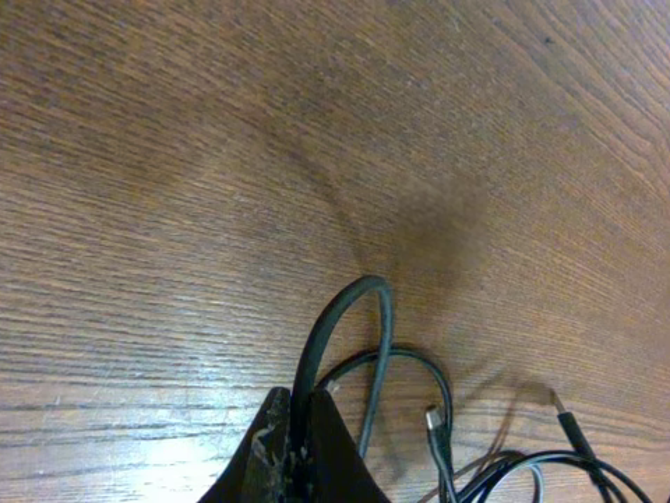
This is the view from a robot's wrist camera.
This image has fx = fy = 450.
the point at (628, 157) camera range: 23.3 cm.
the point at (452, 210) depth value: 17.4 cm.
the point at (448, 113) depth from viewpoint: 15.9 cm.
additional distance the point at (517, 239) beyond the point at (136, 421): 7.5 cm.
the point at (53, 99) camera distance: 9.5 cm.
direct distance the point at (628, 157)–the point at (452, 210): 12.2 cm.
